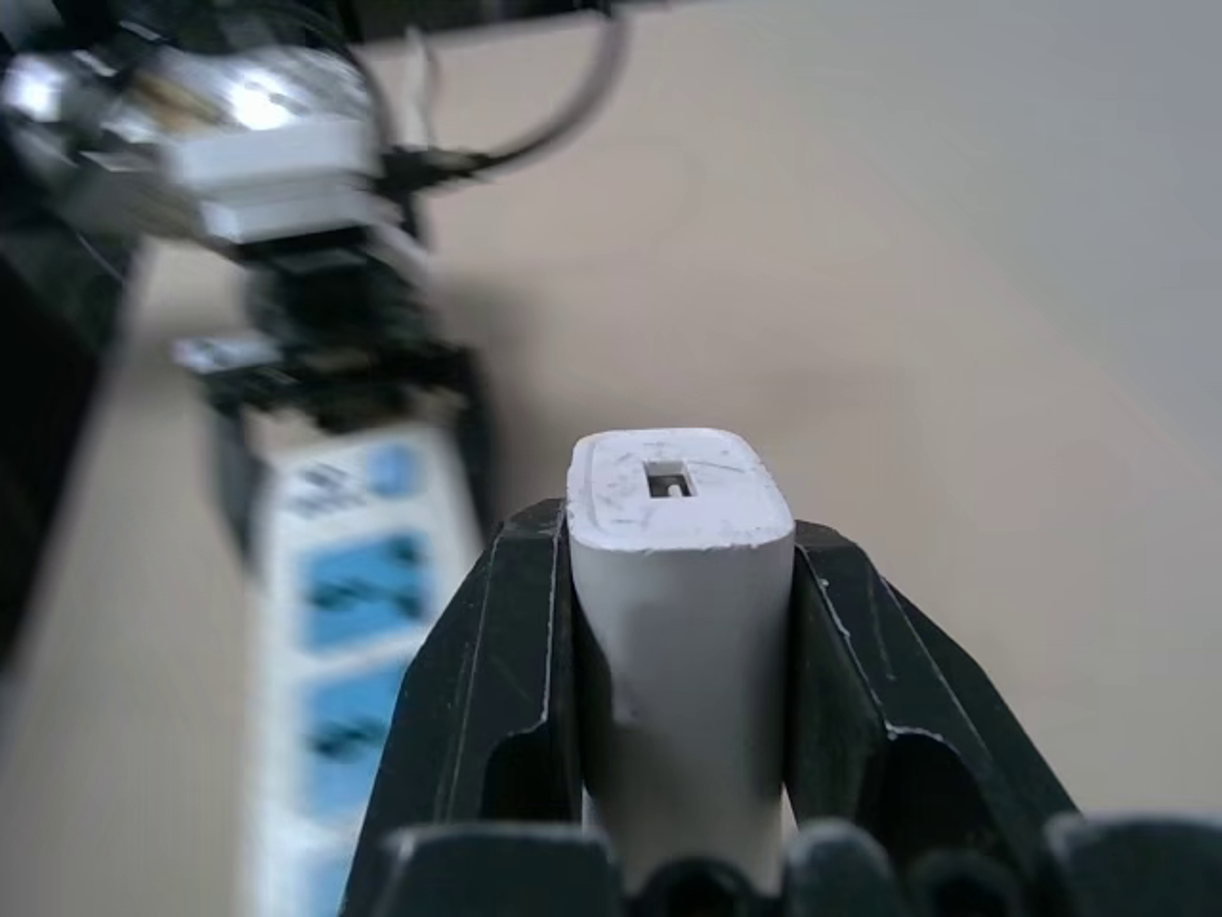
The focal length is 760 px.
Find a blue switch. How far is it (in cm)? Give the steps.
Pixel: (392, 463)
Edges: (367, 470), (415, 470)
Span in the image = 415 - 367 = 48 px
Real span ≈ 1.4 cm
Depth = focal length · real span / span in the image = 760 · 1.4 / 48 = 22.2 cm
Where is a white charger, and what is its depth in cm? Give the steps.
Pixel: (680, 520)
Edges: (583, 660), (785, 658)
Span in the image = √((785 - 583)² + (660 - 658)²) = 202 px
Real span ≈ 2.0 cm
Depth = focal length · real span / span in the image = 760 · 2.0 / 202 = 7.5 cm
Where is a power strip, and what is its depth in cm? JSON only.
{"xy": [367, 535], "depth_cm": 20.5}
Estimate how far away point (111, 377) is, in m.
0.321
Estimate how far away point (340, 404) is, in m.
0.237
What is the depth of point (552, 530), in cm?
8.1
